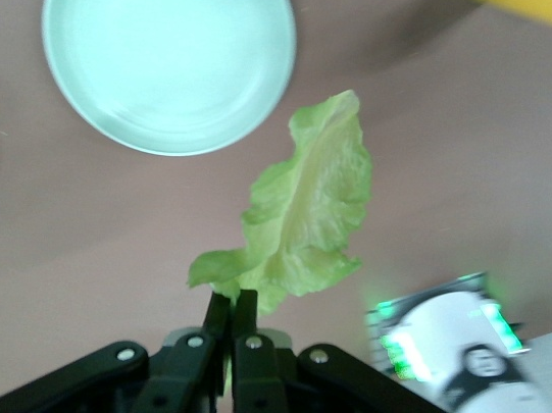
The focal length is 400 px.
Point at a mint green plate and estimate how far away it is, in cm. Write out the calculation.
Location: (170, 36)
Endpoints: (43, 39), (295, 39)
Span in the image = 295 − 43 = 252 px
Actual span ≈ 20.2 cm
Depth = focal length × actual span / span in the image = 400 × 20.2 / 252 = 32.1 cm
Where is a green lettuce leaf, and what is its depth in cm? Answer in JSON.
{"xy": [308, 199], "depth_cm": 14.6}
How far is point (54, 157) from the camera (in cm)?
38.7
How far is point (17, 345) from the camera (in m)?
0.517
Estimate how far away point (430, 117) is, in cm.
44.1
